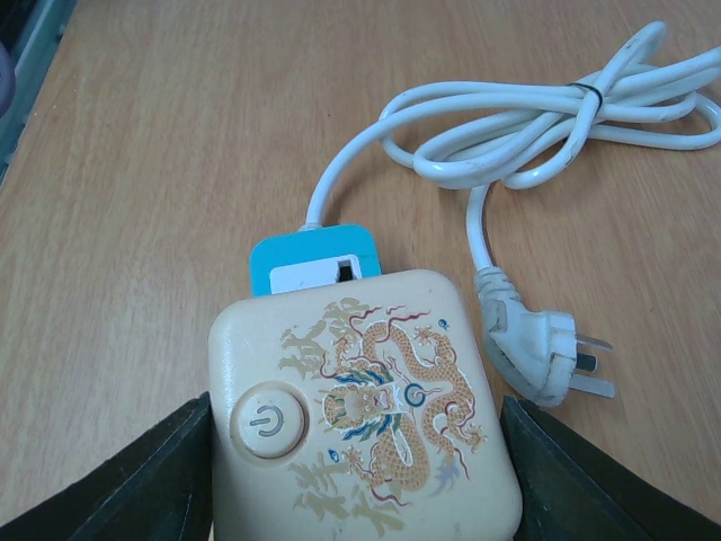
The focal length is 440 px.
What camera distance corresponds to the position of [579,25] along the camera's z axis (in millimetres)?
275

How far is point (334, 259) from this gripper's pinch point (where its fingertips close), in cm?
7.9

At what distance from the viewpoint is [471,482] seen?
0.257 ft

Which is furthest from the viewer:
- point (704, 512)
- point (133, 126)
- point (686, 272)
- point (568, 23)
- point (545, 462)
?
point (568, 23)

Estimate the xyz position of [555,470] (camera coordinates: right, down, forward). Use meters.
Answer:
(0.032, 0.032, 0.070)

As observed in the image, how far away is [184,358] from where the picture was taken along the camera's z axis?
183 millimetres

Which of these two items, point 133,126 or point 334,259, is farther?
point 133,126

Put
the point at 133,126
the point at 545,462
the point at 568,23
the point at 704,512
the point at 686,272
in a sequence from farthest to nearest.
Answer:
the point at 568,23
the point at 133,126
the point at 686,272
the point at 704,512
the point at 545,462

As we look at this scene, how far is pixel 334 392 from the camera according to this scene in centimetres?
8.5

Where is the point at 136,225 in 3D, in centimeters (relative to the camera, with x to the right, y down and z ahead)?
(-10.7, -2.0, 21.4)

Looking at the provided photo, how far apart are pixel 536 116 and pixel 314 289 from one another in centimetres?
16.9

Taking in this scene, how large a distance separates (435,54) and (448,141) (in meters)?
0.09

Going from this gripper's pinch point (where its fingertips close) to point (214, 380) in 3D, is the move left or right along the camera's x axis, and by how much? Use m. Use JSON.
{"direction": "left", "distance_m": 0.029}

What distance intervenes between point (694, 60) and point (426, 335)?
0.22 m

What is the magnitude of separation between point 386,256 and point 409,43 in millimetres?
150

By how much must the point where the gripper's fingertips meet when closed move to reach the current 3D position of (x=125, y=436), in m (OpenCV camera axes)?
(-0.090, 0.032, 0.075)

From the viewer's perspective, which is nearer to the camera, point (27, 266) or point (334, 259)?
point (334, 259)

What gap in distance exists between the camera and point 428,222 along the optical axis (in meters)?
0.21

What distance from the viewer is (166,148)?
236mm

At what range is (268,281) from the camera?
165mm

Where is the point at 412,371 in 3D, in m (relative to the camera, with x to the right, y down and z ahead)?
(0.011, 0.020, 0.086)

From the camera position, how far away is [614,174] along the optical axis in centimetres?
22.1

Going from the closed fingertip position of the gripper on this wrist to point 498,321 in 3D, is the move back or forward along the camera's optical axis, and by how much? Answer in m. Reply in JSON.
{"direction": "forward", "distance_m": 0.066}

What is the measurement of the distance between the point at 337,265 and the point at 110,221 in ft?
0.42

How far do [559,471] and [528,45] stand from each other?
269 millimetres

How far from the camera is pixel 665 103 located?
0.22 meters

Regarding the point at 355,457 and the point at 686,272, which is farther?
the point at 686,272
